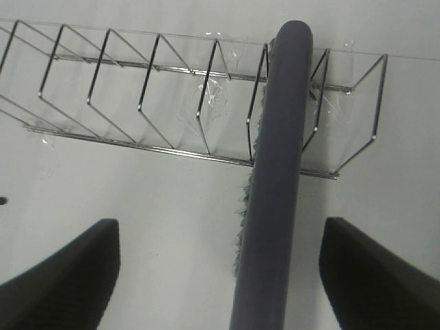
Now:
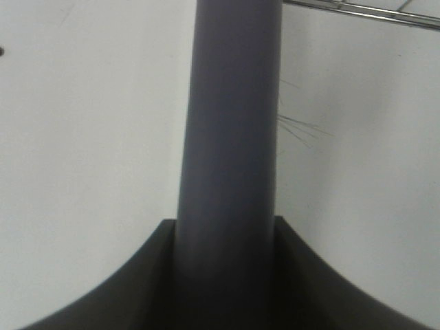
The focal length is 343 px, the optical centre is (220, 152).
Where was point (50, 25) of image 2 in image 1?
[43, 183]
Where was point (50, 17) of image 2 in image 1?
[44, 178]
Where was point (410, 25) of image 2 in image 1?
[302, 173]
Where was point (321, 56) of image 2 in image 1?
[236, 198]
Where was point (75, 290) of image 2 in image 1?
out of view
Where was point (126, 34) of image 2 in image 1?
[95, 187]
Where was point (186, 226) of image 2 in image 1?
on the gripper
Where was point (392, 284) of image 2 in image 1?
out of view
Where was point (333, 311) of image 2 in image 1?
on the gripper
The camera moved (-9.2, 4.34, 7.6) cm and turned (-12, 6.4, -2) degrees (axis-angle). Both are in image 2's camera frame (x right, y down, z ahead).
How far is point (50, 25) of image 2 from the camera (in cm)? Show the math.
Match in image 1: (43, 183)
Lens distortion: small
Corrected for the turn = (43, 183) rotated by (12, -6.4, 2) degrees = (-10, 103)
Parallax in y = 103 - 25 = 78 px
Pixels from centre = 103 - 152 = -49 px
Depth = (focal length × move down - pixels from centre × move ahead) / parallax = (343 × 4.34 - (-49) × 7.6) / 78 = (1488.62 - (-372.4)) / 78 = 1861.02 / 78 = 23.9 cm
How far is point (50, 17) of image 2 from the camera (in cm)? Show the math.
Match in image 1: (44, 178)
Lens distortion: small
Corrected for the turn = (44, 178) rotated by (12, -6.4, 2) degrees = (-9, 98)
Parallax in y = 98 - 17 = 81 px
Pixels from centre = 98 - 152 = -54 px
Depth = (focal length × move down - pixels from centre × move ahead) / parallax = (343 × 4.34 - (-54) × 7.6) / 81 = (1488.62 - (-410.4)) / 81 = 1899.02 / 81 = 23.4 cm
